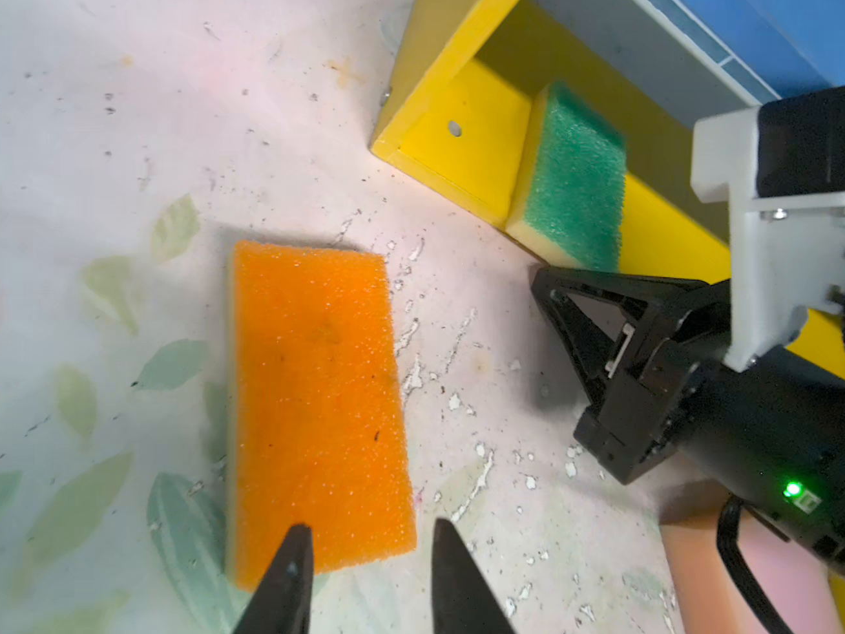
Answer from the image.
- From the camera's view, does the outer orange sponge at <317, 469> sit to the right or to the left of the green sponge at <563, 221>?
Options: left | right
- left
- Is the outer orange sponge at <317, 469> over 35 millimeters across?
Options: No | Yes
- Yes
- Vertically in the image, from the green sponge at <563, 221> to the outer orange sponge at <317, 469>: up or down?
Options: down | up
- down
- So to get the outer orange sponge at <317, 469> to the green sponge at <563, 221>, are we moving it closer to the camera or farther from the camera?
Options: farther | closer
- farther
